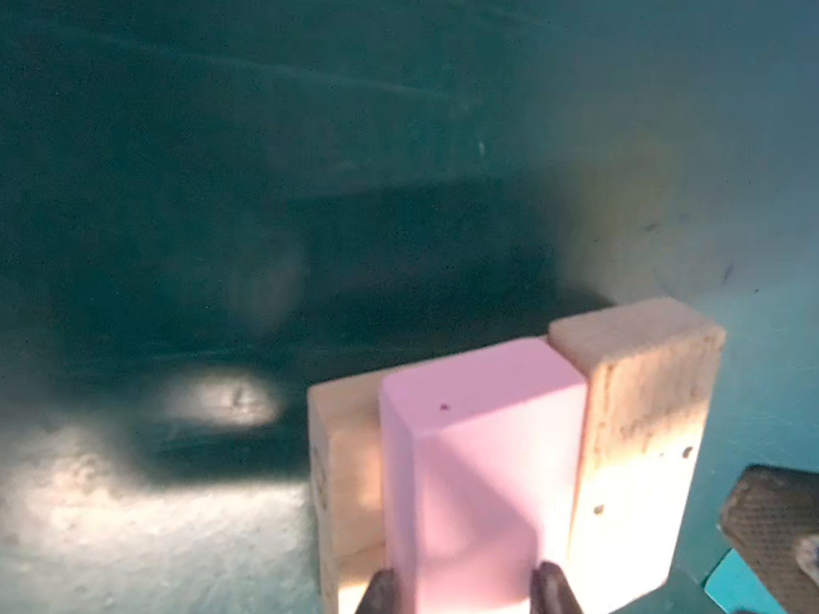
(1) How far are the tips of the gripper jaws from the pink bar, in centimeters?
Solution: approximately 3.4 cm
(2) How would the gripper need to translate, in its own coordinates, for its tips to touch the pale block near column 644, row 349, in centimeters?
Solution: right: 3.0 cm, up: 3.5 cm, forward: 1.4 cm
